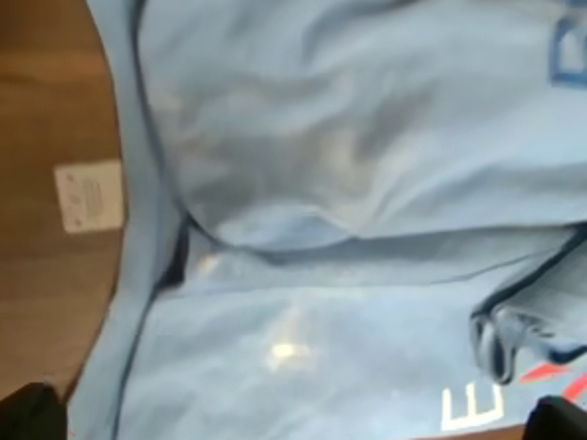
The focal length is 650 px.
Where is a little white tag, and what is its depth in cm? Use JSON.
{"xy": [92, 199], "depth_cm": 24.2}
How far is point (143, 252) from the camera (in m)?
0.254
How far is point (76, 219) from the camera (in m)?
0.243
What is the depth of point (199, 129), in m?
0.240
